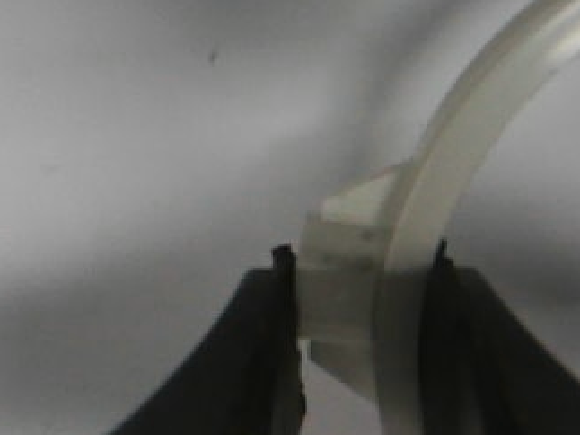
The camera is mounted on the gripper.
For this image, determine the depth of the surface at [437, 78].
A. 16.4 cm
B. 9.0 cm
A.

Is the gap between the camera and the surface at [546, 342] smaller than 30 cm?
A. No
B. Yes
B.

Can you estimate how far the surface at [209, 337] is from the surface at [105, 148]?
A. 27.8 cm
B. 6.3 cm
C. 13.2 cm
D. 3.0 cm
B.

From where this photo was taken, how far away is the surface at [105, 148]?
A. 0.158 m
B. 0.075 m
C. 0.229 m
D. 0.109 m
A.

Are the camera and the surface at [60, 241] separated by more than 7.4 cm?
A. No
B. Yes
B.

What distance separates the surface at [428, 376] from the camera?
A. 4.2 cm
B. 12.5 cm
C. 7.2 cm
B.

